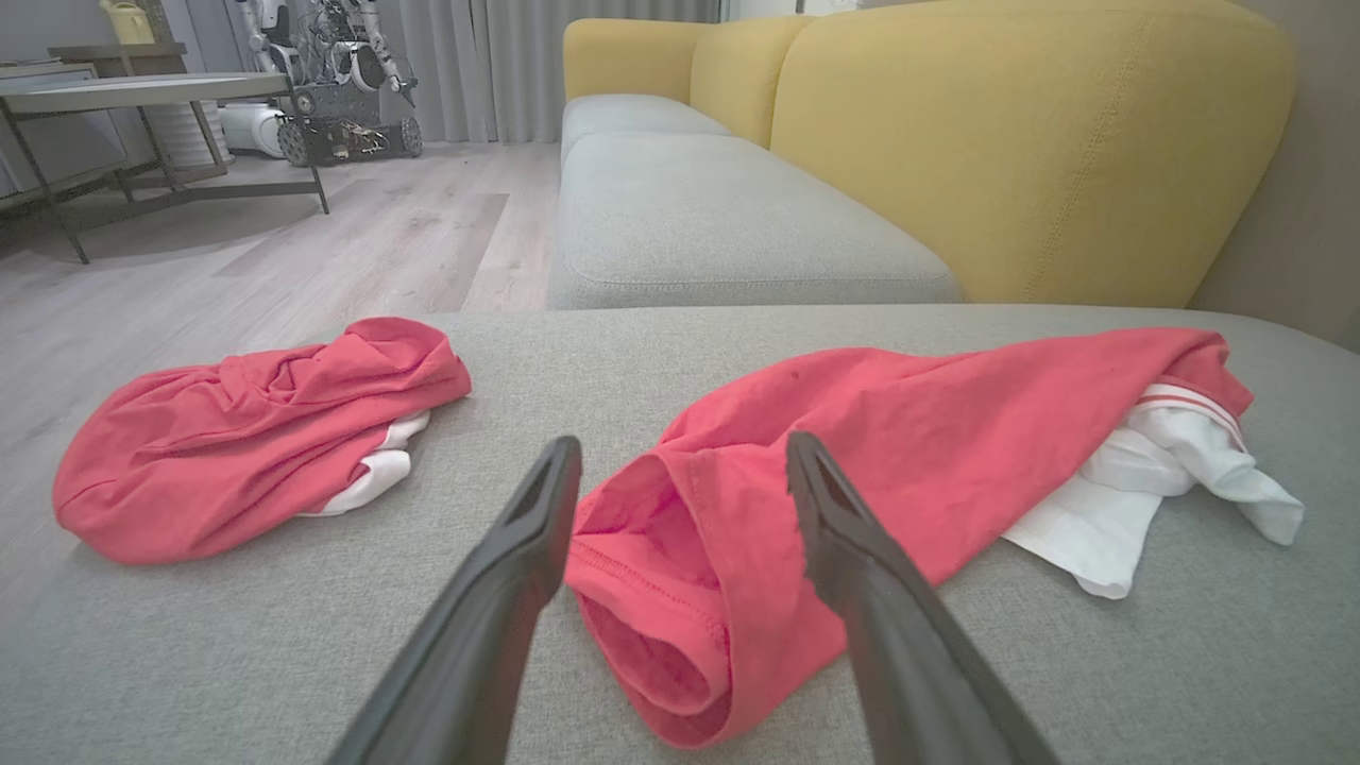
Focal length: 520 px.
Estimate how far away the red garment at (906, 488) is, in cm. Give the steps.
Physical size ≈ 14.4 cm
Opposite edges: (821, 351), (957, 569)
Apparent size = √((957 - 821)² + (569 - 351)²) = 257 px
Distance from the camera = focal length × physical size / apparent size = 520 × 14.4 / 257 = 29.1 cm
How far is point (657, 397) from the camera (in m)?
0.339
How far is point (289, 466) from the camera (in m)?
0.244
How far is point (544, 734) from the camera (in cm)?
18.2
